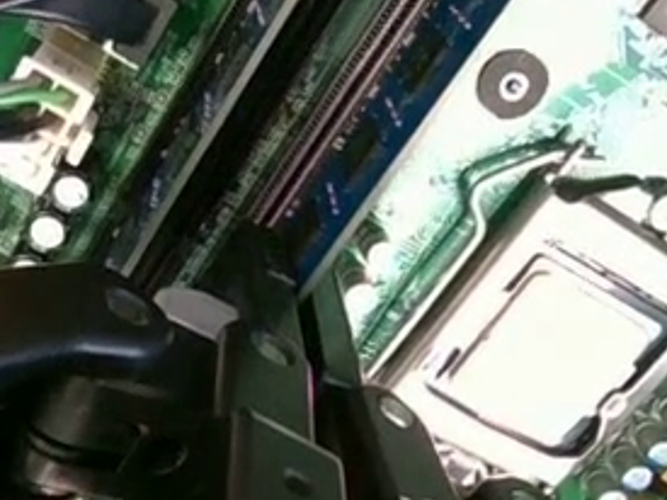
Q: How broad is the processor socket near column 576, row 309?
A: around 5.4 centimetres
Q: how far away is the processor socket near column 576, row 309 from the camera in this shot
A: around 17.8 centimetres
